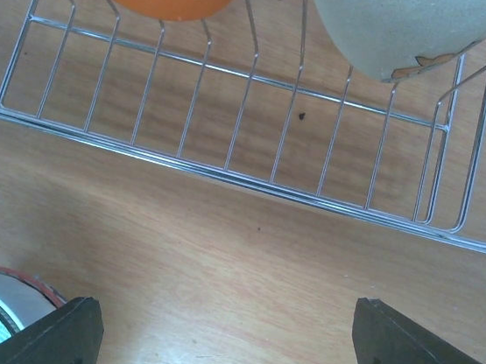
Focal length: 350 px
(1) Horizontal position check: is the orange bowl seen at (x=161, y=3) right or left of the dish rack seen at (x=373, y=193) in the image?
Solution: left
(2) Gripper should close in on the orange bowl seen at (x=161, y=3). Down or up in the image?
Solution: up
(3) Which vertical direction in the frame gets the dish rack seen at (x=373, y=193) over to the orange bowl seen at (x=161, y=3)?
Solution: up
